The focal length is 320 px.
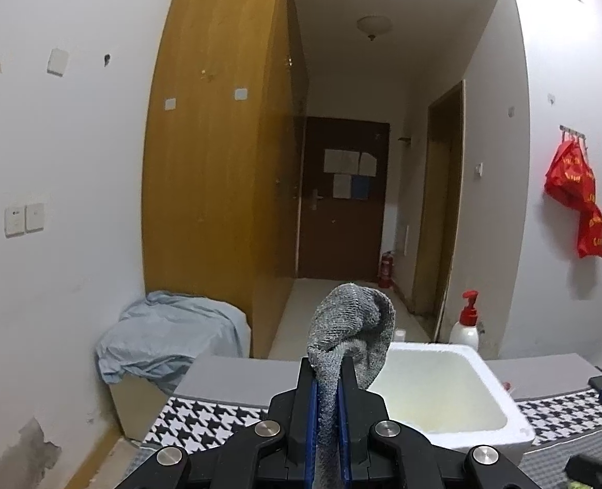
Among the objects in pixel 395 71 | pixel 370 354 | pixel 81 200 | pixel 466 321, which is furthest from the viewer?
pixel 395 71

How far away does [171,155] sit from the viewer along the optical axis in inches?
55.83

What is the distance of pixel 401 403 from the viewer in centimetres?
32.7

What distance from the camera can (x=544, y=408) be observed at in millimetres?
385

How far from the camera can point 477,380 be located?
0.257 meters

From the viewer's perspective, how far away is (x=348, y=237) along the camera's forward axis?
3983mm

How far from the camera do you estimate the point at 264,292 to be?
6.139ft

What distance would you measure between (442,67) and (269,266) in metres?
2.258

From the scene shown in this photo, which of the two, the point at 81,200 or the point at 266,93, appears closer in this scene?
the point at 81,200

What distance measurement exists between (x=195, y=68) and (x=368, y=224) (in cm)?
300.6

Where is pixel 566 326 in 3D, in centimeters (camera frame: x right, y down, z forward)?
(148.0, 41.1, 127.3)

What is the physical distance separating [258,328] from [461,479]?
1718 mm

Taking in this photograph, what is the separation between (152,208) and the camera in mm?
1466

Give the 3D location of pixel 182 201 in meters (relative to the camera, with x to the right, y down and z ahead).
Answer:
(-0.568, -0.218, 1.450)

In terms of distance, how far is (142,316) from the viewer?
1.299m

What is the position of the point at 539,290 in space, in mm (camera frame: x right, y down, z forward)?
(1198, 200, 1266)

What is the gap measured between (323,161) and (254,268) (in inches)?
103.56

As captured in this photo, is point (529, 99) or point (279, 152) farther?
point (279, 152)

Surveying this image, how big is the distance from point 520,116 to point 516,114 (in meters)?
0.039

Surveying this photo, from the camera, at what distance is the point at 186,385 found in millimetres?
486

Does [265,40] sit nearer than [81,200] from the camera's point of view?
No

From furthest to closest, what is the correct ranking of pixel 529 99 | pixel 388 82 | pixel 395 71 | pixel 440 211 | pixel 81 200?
pixel 388 82, pixel 395 71, pixel 440 211, pixel 529 99, pixel 81 200

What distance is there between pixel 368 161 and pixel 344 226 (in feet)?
2.867
